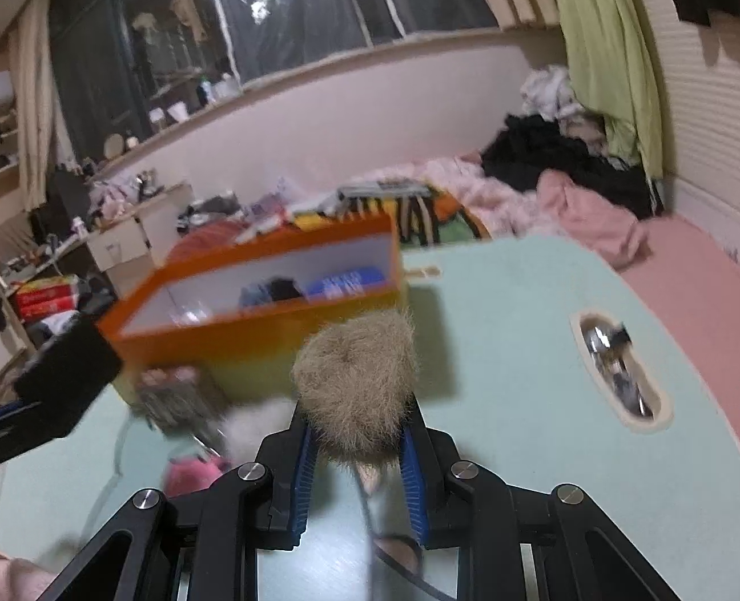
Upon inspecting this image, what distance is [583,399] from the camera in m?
0.167

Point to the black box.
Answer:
(64, 382)

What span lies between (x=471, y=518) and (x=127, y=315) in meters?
0.319

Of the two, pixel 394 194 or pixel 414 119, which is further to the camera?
pixel 414 119

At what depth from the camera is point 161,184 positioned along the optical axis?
58.85 inches

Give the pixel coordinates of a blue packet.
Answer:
(347, 281)

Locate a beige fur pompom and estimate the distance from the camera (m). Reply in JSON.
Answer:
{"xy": [355, 382], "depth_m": 0.107}

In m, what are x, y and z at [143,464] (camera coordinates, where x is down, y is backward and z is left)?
(0.117, -0.193, 0.161)

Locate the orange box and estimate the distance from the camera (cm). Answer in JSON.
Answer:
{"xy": [218, 337], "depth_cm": 19.1}

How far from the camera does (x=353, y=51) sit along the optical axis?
115.3cm

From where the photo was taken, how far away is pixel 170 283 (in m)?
0.316

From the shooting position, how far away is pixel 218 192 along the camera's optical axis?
1.491 meters

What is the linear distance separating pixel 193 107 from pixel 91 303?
1.138m

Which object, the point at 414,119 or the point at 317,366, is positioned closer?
the point at 317,366

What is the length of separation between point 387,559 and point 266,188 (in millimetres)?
1540

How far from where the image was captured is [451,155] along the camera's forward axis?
51.70 inches

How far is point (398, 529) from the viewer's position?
13.4 centimetres

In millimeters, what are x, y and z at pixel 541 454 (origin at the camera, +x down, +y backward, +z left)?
(76, -148, -86)

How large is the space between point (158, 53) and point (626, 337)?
2222 mm

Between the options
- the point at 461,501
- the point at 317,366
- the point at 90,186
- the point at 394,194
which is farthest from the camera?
the point at 90,186

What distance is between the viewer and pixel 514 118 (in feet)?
3.561
